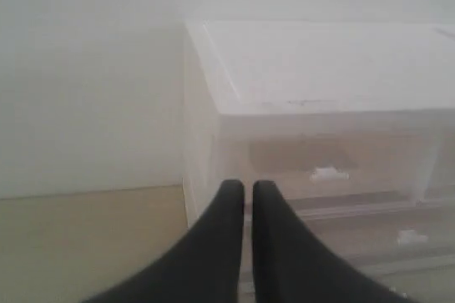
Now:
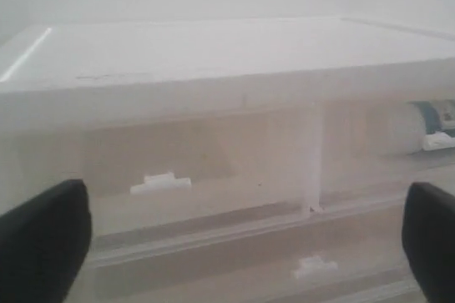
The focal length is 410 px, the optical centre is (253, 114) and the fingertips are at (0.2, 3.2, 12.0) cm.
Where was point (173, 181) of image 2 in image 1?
[336, 174]
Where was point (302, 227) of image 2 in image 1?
[407, 210]
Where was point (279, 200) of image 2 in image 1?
[390, 190]
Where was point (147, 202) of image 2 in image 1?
[317, 186]
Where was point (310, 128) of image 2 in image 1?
[429, 145]
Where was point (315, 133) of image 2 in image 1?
[431, 148]
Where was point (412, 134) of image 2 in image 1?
out of view
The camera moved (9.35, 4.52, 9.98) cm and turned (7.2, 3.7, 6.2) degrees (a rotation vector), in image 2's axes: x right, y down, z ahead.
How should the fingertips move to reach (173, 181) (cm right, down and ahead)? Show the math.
Match in image 1: (336, 174)
Lens distortion: small
With the camera's turn undone = (336, 174) rotated by (-7.2, -3.7, -6.2) degrees = (319, 219)
Disparity in x = 319 - 173 = 146 px
Pixels from centre = 319 - 253 = 66 px
Depth = (focal length × move right - pixels from centre × move ahead) / disparity = (410 × 9.35 - 66 × 9.98) / 146 = (3833.5 - 658.68) / 146 = 3174.82 / 146 = 21.7 cm
Right of the camera = (x - centre x) × depth / focal length = (173 - 253) × 21.7 / 410 = -4.2 cm
Down from the camera = (y - centre y) × depth / focal length = (181 - 114) × 21.7 / 410 = 3.5 cm
From the fingertips = (right, down, depth) - fingertips = (-4.2, 3.5, 21.7) - (0.2, 3.2, 12.0) = (-4.4, 0.3, 9.7) cm
If I closed now, would that point be between the fingertips? no
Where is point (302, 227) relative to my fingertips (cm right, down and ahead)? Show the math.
Match in image 1: (407, 210)
Lens distortion: small
With the camera's turn undone = (407, 210) rotated by (-7.2, -3.7, -6.2) degrees = (395, 247)
Disparity in x = 395 - 302 = 93 px
Pixels from centre = 395 - 253 = 142 px
Depth = (focal length × move right - pixels from centre × move ahead) / disparity = (410 × 9.35 - 142 × 9.98) / 93 = (3833.5 - 1417.16) / 93 = 2416.34 / 93 = 26.0 cm
Right of the camera = (x - centre x) × depth / focal length = (302 - 253) × 26.0 / 410 = 3.1 cm
Down from the camera = (y - centre y) × depth / focal length = (227 - 114) × 26.0 / 410 = 7.2 cm
From the fingertips = (right, down, depth) - fingertips = (3.1, 7.2, 26.0) - (0.2, 3.2, 12.0) = (2.9, 4.0, 14.0) cm
If I closed now, would that point be between the fingertips? no
